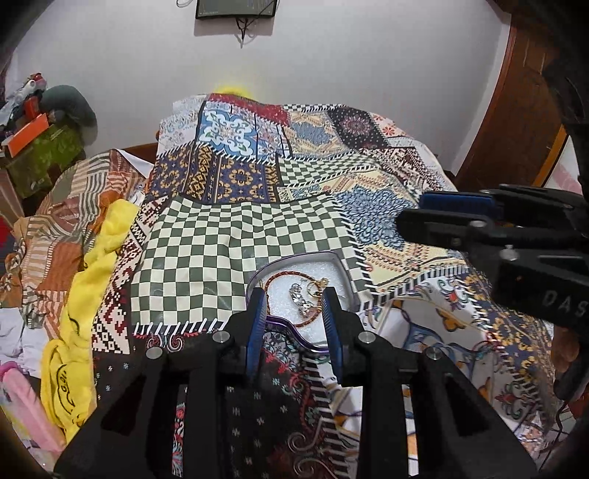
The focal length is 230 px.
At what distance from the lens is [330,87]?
112.4 cm

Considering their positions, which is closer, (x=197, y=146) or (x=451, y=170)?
(x=197, y=146)

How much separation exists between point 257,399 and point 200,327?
8.3 centimetres

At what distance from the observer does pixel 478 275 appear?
0.246 meters

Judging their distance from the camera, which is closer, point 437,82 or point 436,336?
point 436,336

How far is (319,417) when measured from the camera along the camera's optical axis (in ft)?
0.450

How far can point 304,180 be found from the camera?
407 mm

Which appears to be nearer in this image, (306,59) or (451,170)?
(306,59)

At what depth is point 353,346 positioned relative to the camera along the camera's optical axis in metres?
0.072

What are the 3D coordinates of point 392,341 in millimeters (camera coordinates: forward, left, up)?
(175, -88, -93)

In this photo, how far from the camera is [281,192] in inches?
14.66

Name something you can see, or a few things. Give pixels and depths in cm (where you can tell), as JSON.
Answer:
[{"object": "red beaded strand", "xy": [295, 273]}, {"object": "patchwork bedspread", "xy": [236, 235], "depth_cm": 26.0}, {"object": "clear purple-rimmed heart-shaped tray", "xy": [344, 271]}]

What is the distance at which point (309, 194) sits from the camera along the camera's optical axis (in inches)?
14.22

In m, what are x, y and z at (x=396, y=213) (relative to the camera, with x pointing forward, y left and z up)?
(0.307, -0.149, 0.035)

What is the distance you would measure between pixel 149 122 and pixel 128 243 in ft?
3.935

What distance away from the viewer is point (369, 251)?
26.7cm

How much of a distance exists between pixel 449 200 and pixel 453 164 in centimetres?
231.2

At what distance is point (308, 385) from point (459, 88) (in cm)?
207.3
